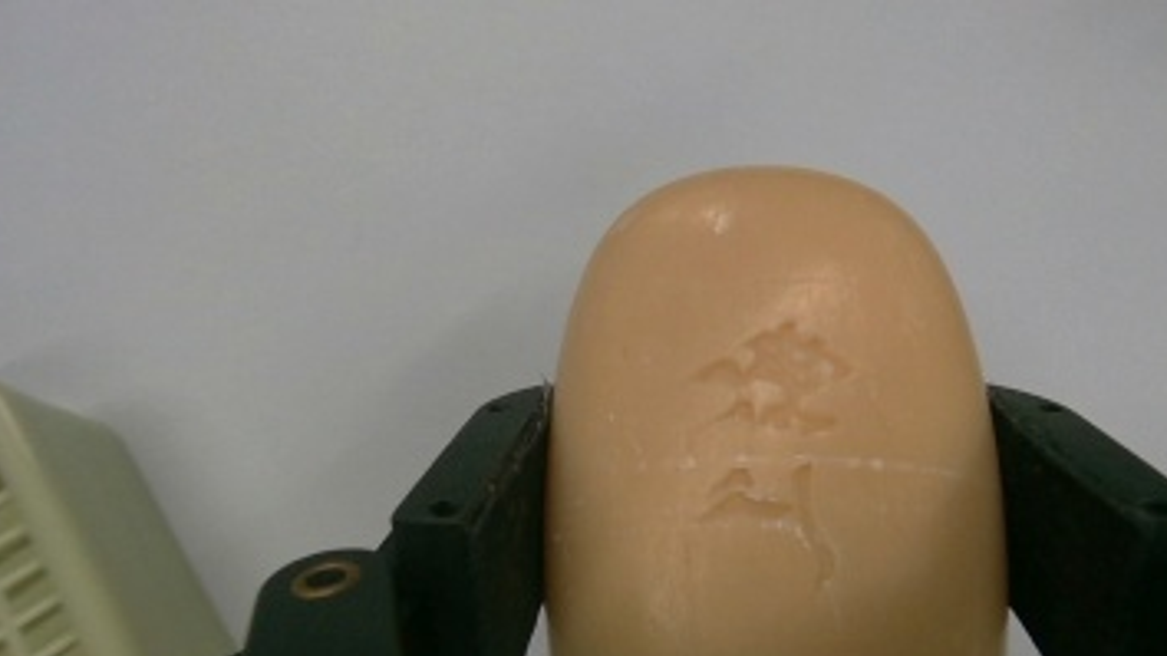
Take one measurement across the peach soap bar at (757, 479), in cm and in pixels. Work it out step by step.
Actual span ≈ 5.2 cm
Opposite edges: (548, 479), (997, 479)
Span in pixels = 997 − 548 = 449 px
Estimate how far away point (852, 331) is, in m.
0.081
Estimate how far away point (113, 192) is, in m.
0.212
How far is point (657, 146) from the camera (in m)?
0.217
